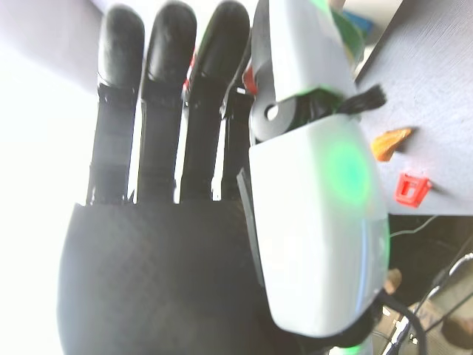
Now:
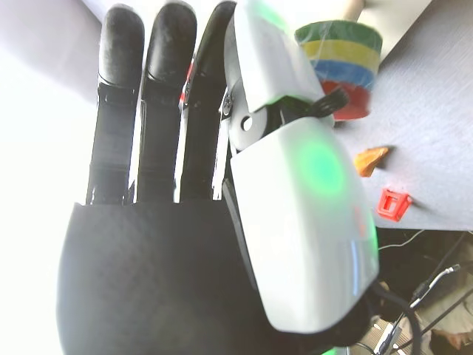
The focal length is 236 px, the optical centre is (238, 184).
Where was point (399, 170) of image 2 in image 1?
[420, 153]
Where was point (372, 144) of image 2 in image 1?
[393, 126]
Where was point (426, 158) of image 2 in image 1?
[453, 139]
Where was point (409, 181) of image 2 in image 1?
[431, 165]
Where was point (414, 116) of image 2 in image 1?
[443, 92]
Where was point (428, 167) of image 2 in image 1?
[453, 149]
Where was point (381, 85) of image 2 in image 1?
[408, 58]
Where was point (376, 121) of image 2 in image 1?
[399, 100]
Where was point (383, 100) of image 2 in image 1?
[409, 76]
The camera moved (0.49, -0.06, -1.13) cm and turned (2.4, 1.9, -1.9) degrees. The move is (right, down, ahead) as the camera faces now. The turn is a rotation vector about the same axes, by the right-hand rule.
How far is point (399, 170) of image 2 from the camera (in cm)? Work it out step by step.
Match in image 1: (420, 153)
Lens distortion: too large to triangulate
Depth ≈ 28.3 cm
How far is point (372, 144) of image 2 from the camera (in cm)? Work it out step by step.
Match in image 1: (393, 126)
Lens distortion: too large to triangulate
Depth ≈ 25.4 cm
